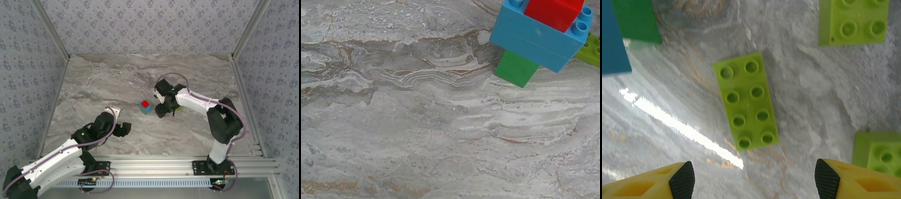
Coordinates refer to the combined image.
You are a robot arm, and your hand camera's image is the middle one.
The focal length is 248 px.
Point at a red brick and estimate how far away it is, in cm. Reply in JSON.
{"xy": [557, 0], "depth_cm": 15.2}
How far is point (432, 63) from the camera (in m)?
0.234
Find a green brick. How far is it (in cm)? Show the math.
Location: (516, 67)
Edges: (499, 61), (531, 76)
Span in pixels = sqrt((531 - 499)**2 + (76 - 61)**2) = 35 px
Real span ~ 3.2 cm
Distance from the camera = focal length * real span / span in pixels = 248 * 3.2 / 35 = 22.7 cm
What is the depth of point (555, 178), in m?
0.212
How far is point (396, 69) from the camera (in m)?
0.225
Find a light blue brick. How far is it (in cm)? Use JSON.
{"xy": [536, 29], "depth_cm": 17.4}
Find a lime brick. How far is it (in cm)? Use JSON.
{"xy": [599, 50], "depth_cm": 25.9}
